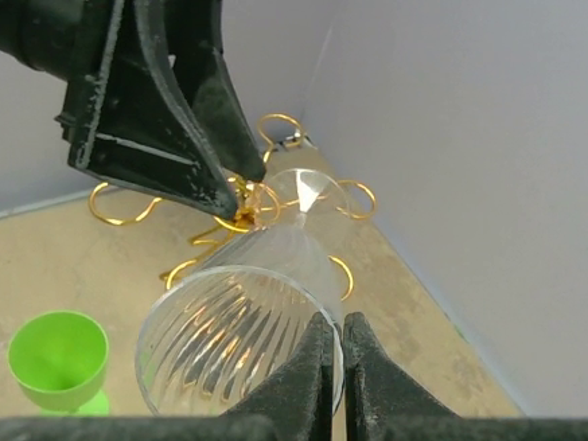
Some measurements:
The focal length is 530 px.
[INFO] distance from camera to the point at x=205, y=110: 34 cm
[INFO] the point at x=347, y=257 minus the point at x=209, y=45 depth: 54 cm
[INFO] viewer distance to the point at x=571, y=145: 62 cm
[INFO] more distant: the point at x=423, y=299 or the point at x=182, y=168: the point at x=423, y=299
[INFO] the point at x=443, y=369 to the point at x=423, y=299 straight line: 13 cm
[INFO] lens-to-point at x=443, y=369 distance: 77 cm
